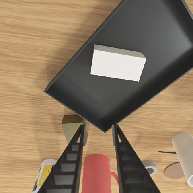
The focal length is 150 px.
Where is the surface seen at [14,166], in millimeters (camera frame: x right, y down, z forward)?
(-229, 195, 420)

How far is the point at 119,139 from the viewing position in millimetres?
358

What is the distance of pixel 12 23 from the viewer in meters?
0.222

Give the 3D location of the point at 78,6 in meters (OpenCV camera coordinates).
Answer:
(-0.025, -0.128, 0.208)

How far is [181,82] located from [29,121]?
32.6 centimetres

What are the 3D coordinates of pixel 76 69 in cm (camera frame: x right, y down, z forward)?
(-3.4, -4.8, 25.6)

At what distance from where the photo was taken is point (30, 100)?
29.7cm

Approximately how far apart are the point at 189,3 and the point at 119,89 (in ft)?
0.552

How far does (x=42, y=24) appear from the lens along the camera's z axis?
22.2cm

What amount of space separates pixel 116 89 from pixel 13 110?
8.56 inches

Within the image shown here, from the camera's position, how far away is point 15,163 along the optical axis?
412mm

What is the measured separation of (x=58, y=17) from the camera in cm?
21.7

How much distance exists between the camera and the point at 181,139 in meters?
0.330

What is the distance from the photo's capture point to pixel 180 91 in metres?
0.281

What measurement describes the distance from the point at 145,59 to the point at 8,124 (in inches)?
12.49

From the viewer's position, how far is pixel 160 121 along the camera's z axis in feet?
1.064
